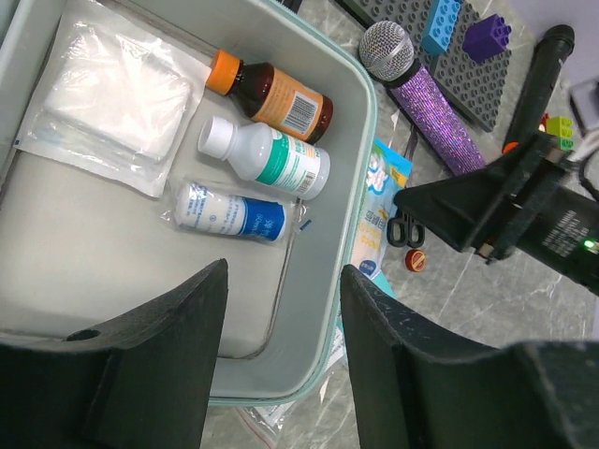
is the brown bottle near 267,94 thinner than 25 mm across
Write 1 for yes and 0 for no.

0

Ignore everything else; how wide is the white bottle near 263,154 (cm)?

Close to 4.1 cm.

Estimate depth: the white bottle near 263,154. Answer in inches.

About 10.6 in from the camera.

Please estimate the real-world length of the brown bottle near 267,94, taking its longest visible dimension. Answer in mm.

101 mm.

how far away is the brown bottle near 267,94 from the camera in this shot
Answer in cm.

Roughly 27.3 cm from the viewpoint.

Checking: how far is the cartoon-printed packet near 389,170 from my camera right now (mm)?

I'd estimate 395 mm.

